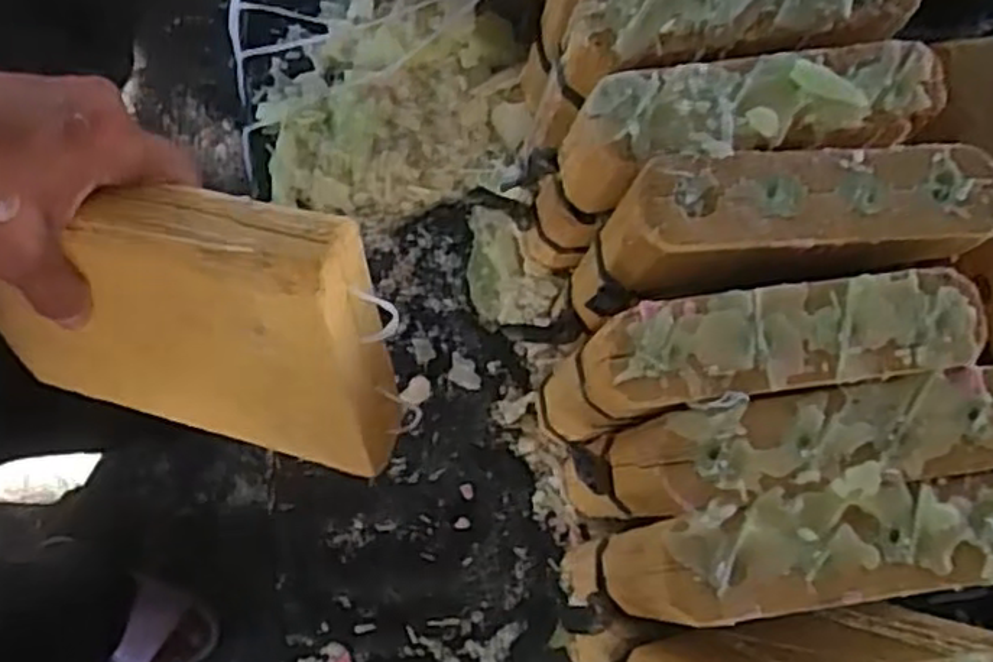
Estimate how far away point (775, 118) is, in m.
0.420
